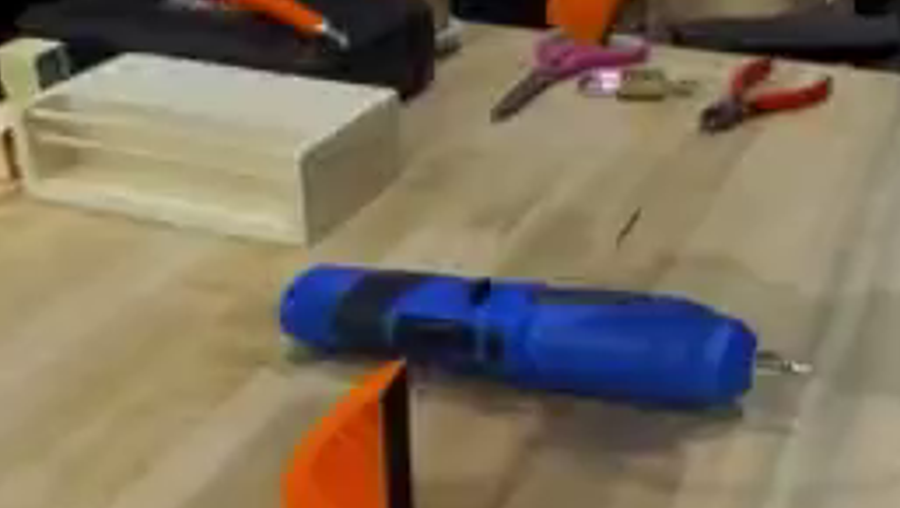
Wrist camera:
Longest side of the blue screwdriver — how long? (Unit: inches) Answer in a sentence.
Judging from the image, the blue screwdriver is about 9 in long.
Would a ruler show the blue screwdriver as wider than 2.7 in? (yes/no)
no
